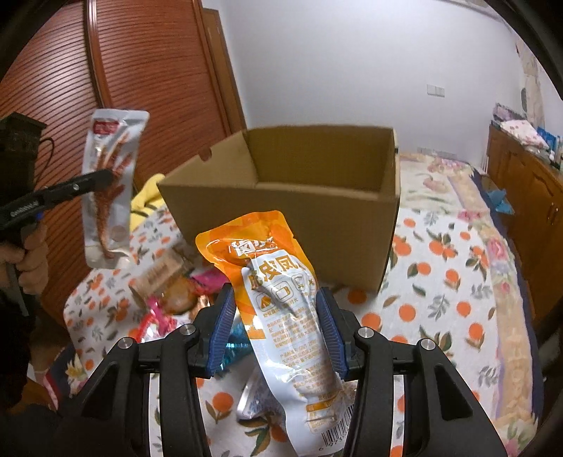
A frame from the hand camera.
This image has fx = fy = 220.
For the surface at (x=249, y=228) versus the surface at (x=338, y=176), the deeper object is the surface at (x=338, y=176).
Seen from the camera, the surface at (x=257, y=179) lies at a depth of 18.9 inches.
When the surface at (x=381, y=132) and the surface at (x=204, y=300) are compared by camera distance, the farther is the surface at (x=381, y=132).
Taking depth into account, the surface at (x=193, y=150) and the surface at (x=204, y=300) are 40.9 inches apart.
